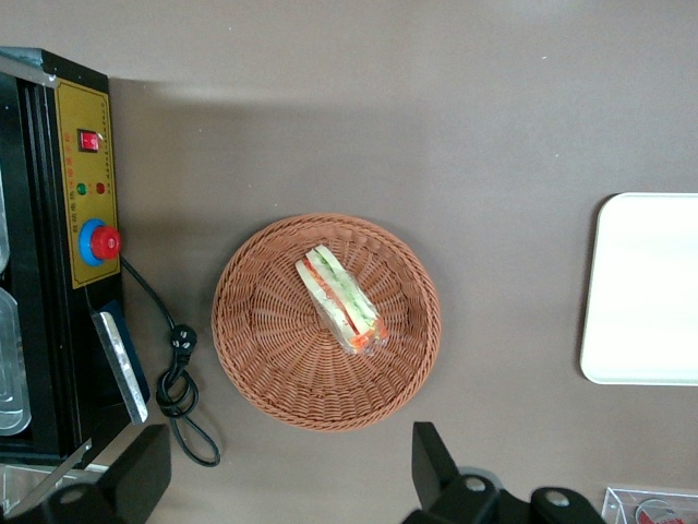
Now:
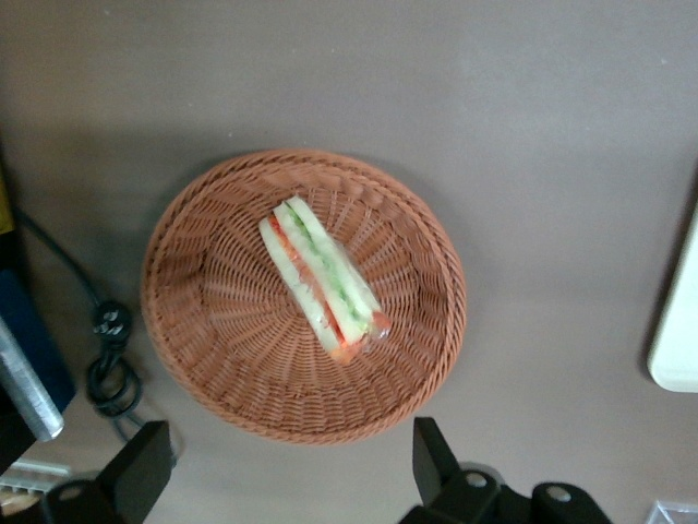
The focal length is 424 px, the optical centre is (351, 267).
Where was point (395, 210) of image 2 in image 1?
[388, 251]
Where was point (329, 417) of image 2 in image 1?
[344, 409]
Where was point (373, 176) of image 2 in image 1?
[374, 229]
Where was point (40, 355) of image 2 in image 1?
[131, 363]
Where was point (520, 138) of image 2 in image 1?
[471, 204]
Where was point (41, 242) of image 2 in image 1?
[136, 281]
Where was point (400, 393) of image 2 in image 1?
[397, 387]
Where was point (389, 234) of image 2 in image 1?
[385, 270]
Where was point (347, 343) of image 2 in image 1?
[360, 334]
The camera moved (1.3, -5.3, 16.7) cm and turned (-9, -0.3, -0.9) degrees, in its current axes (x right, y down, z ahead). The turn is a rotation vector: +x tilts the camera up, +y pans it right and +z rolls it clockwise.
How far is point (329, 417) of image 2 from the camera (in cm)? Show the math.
Match in image 1: (344, 409)
Lens distortion: small
Without the rotation = (344, 409) rotated by (9, 0.3, 0.9) degrees = (345, 338)
Disparity in y = 338 - 417 = -79 px
Pixels from centre = 338 - 267 = 71 px
Depth = (focal length × move down - pixels from centre × move ahead) / disparity = (424 × (-5.3) - 71 × 16.7) / (-79) = (-2247.2 - 1185.7) / (-79) = -3432.9 / (-79) = 43.5 cm
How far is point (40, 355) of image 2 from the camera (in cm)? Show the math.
Match in image 1: (131, 363)
Lens distortion: small
Without the rotation = (131, 363) rotated by (9, 0.3, 0.9) degrees = (138, 291)
Disparity in x = 138 - 40 = 98 px
Pixels from centre = 138 - 351 = -213 px
Depth = (focal length × move right - pixels from centre × move ahead) / disparity = (424 × 1.3 - (-213) × 16.7) / 98 = (551.2 - (-3557.1)) / 98 = 4108.3 / 98 = 41.9 cm
